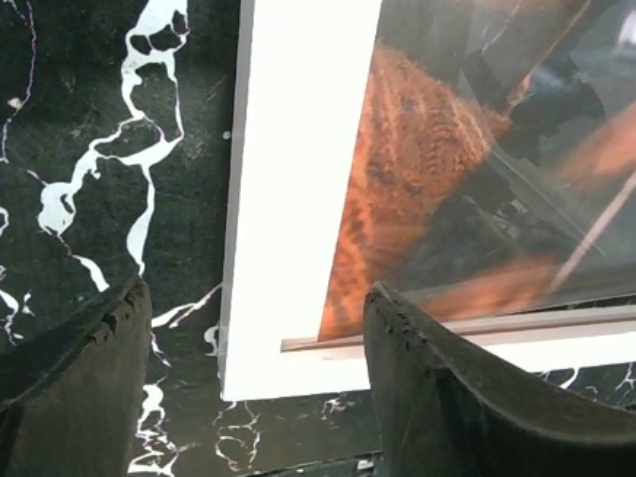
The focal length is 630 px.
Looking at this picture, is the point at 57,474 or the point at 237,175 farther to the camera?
the point at 237,175

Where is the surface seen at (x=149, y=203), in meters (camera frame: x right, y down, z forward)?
(-0.055, -0.011, 0.200)

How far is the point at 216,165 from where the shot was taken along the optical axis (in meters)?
0.198

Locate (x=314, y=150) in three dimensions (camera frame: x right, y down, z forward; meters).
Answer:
(-0.002, -0.028, 0.198)

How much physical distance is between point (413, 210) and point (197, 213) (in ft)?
0.259

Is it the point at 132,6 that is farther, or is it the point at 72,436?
the point at 132,6

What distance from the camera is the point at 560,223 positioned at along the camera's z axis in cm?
26.4

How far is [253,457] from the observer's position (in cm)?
32.2

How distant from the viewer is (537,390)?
87 millimetres

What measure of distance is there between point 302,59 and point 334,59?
10mm

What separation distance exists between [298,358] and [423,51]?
0.126 meters

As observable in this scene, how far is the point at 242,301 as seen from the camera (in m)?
0.219

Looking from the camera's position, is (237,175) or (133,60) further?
(237,175)

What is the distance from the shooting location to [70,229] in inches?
7.77

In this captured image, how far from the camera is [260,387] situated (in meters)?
0.252

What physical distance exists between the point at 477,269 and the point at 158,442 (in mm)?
163

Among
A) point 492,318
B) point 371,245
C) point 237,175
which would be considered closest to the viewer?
point 237,175

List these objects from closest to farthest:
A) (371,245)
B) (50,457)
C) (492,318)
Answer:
1. (50,457)
2. (371,245)
3. (492,318)

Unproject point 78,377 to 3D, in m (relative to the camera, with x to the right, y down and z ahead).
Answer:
(-0.035, 0.020, 0.090)

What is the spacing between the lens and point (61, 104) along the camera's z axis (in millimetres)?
169

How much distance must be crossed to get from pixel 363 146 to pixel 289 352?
90 millimetres

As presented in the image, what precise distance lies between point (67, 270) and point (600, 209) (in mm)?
208

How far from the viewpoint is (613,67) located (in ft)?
0.710
